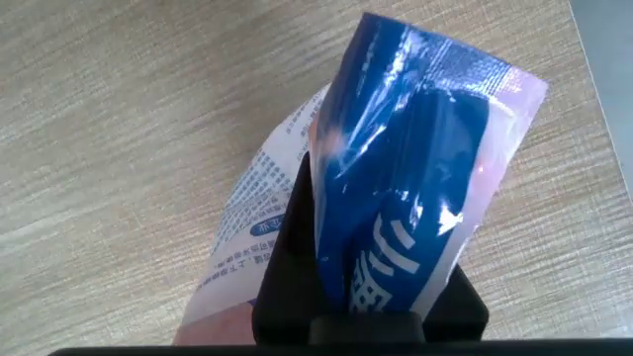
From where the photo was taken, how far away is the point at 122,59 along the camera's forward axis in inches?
6.96

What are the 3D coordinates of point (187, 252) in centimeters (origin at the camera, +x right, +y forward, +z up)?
(-7.7, 19.3, -4.6)

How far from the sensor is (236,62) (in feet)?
0.57

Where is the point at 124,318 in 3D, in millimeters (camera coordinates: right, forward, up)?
(-122, 204, -91)

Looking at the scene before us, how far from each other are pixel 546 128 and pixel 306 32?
137mm

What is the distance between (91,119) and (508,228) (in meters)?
0.24

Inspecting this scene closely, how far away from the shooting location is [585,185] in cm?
17.3

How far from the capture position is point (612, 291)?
0.18m

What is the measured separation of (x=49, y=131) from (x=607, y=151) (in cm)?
31.2

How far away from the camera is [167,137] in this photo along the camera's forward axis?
0.597 feet

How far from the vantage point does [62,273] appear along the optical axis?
20.2 centimetres

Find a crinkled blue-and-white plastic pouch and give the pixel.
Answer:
(415, 178)

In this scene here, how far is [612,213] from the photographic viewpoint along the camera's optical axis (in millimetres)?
176

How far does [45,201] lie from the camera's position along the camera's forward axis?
194mm

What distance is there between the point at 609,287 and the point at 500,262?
0.06 meters
